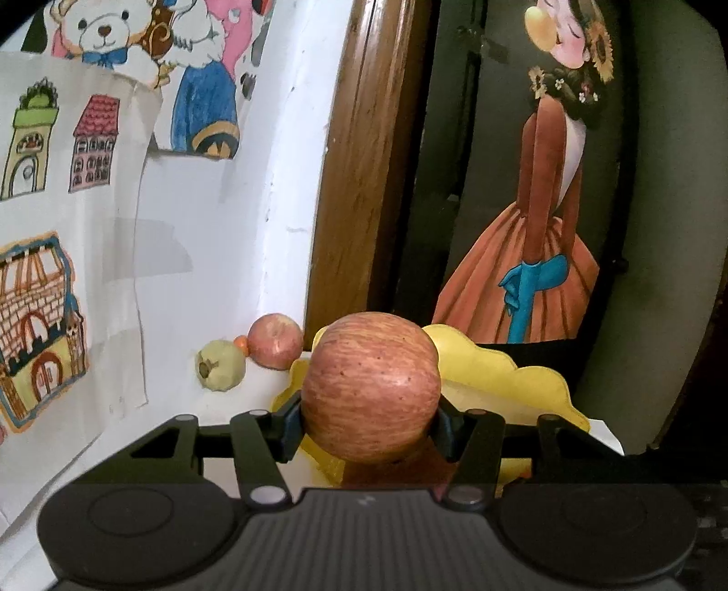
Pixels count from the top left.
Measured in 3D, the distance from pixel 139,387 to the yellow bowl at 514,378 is 32 centimetres.
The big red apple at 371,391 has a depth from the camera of 11 centimetres.
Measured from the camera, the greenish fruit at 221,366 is 31 centimetres away.
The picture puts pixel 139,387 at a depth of 23 centimetres.
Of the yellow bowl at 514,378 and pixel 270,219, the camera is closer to the yellow bowl at 514,378.
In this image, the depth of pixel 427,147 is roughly 55 centimetres.
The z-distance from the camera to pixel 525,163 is 63 centimetres.
